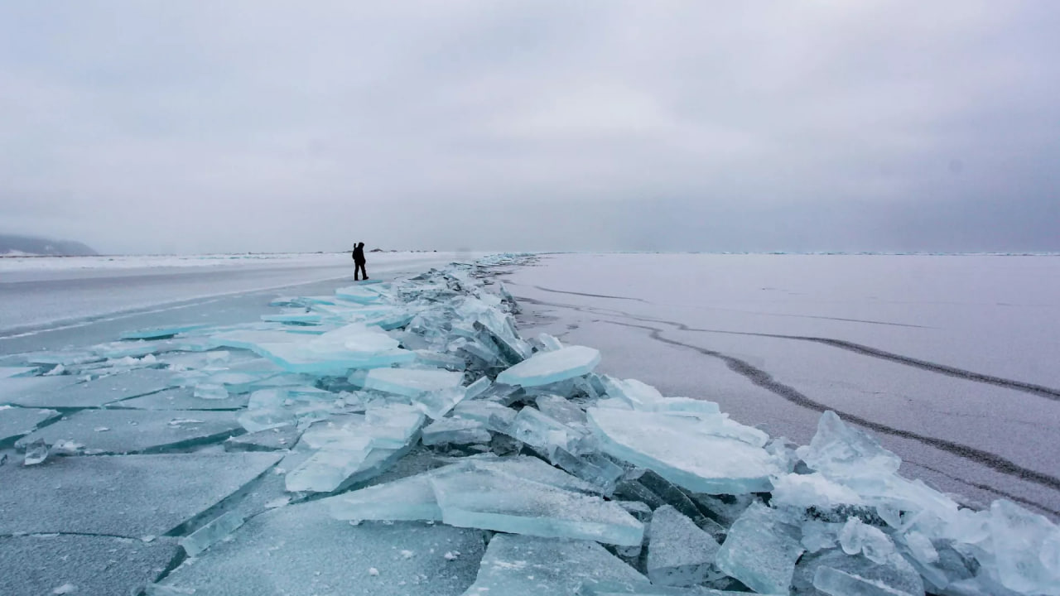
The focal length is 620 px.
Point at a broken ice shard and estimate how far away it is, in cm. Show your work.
Location: (530, 508)
Edge pixels: (435, 489), (643, 529)
Apparent size = √((643 − 435)² + (529 − 489)²) = 212 px
Physical size ≈ 88.0 cm
Depth = focal length × physical size ÷ apparent size = 620 × 88.0 ÷ 212 = 257.4 cm
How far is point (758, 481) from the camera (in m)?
2.819
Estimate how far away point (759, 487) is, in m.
2.814
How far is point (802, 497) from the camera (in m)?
2.658
